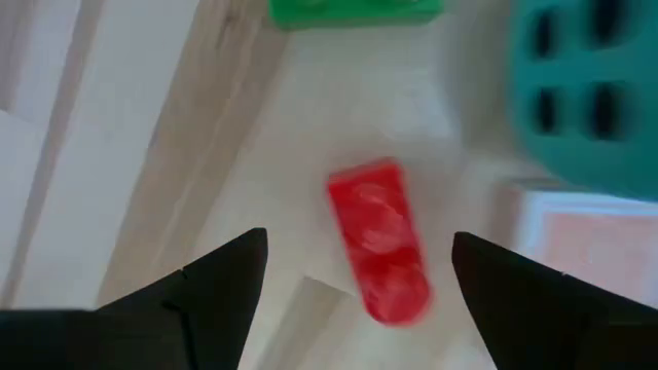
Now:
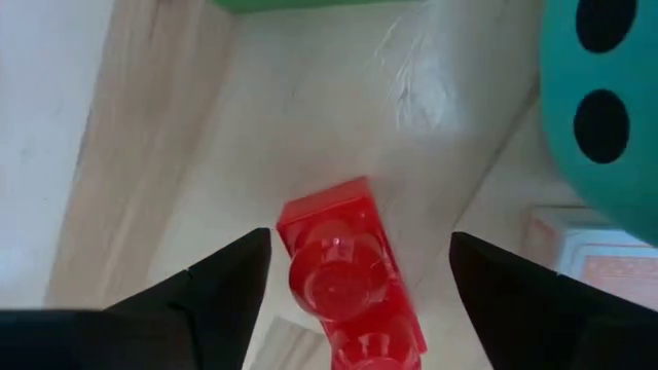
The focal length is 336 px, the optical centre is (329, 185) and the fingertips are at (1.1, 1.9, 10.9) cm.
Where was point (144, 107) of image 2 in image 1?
[207, 101]
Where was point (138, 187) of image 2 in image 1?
[197, 165]
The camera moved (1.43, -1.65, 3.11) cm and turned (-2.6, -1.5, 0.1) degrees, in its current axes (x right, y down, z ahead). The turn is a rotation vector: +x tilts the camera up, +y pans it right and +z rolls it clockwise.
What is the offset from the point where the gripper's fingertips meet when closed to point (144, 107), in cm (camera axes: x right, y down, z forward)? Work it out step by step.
Same point in image 1: (207, 101)
Lens distortion: small
Corrected for the turn = (207, 101) rotated by (2.6, 1.5, -0.1) degrees = (215, 86)
Disparity in x = 215 - 144 = 71 px
Pixels from centre = 215 - 329 = -114 px
Depth = (focal length * move right - pixels from centre * move ahead) / disparity = (336 * 1.43 - (-114) * 3.11) / 71 = (480.48 - (-354.54)) / 71 = 835.02 / 71 = 11.8 cm
Right of the camera = (x - centre x) * depth / focal length = (144 - 329) * 11.8 / 336 = -6.5 cm
Down from the camera = (y - centre y) * depth / focal length = (107 - 185) * 11.8 / 336 = -2.7 cm
From the fingertips = (right, down, depth) - fingertips = (-6.5, -2.7, 11.8) - (1.1, 1.9, 10.9) = (-7.6, -4.6, 0.9) cm
Between the fingers? no
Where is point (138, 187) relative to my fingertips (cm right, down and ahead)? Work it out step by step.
Same point in image 1: (197, 165)
Lens distortion: small
Corrected for the turn = (197, 165) rotated by (2.6, 1.5, -0.1) degrees = (207, 150)
Disparity in x = 207 - 138 = 69 px
Pixels from centre = 207 - 329 = -122 px
Depth = (focal length * move right - pixels from centre * move ahead) / disparity = (336 * 1.43 - (-122) * 3.11) / 69 = (480.48 - (-379.42)) / 69 = 859.9 / 69 = 12.5 cm
Right of the camera ≈ -7.3 cm
Down from the camera ≈ 0.1 cm
From the fingertips = (right, down, depth) - fingertips = (-7.3, 0.1, 12.5) - (1.1, 1.9, 10.9) = (-8.4, -1.8, 1.6) cm
Between the fingers? no
